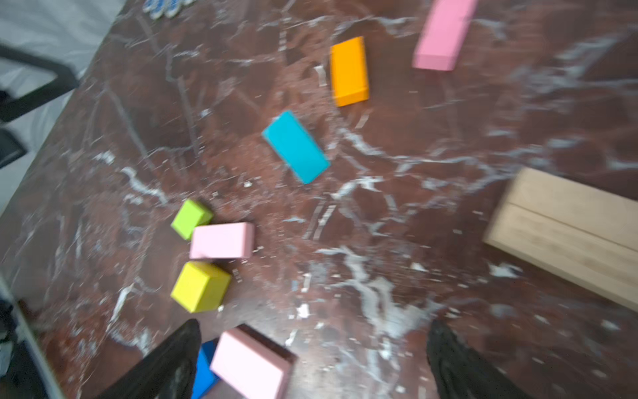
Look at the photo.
(1) Seen by the camera, which item is not farther right, the blue cube @ (286, 136) or the pink bar @ (444, 32)?
[A] the pink bar
[B] the blue cube
Solution: [B] the blue cube
(2) From the camera's view, to catch the pink bar @ (444, 32) before it topples sideways into the yellow cube @ (202, 283), put the support on its right or left side?
[A] left
[B] right
Solution: [A] left
